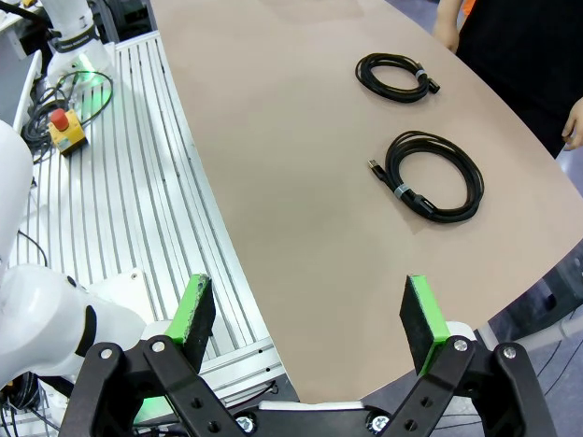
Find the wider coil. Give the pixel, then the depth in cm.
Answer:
(432, 175), 46.2 cm

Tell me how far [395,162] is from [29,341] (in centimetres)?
48.3

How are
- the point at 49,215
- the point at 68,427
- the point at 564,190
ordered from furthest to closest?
the point at 49,215 > the point at 564,190 > the point at 68,427

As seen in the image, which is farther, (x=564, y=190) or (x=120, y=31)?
(x=120, y=31)

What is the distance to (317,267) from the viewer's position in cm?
38.8

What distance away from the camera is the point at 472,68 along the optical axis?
750 millimetres

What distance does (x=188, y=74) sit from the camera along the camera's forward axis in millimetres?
570

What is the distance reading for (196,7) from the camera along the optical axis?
723mm

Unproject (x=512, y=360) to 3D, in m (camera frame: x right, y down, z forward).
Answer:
(0.067, 0.043, 0.081)

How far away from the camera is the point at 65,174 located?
2.083 feet

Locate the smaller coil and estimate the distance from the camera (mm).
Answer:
(392, 74), 582 mm

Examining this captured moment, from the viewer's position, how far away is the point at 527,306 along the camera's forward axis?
3.898 ft

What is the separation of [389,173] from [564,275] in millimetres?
938

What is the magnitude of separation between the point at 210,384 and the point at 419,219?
0.378 meters

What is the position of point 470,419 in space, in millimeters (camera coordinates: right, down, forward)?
(678, 759, 991)

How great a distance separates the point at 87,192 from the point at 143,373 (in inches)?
25.67

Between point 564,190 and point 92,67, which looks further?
point 92,67

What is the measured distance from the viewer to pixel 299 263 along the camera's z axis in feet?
1.280

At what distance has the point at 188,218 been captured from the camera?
22.92 inches

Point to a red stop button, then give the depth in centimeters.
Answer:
[58, 117], 58.7 centimeters
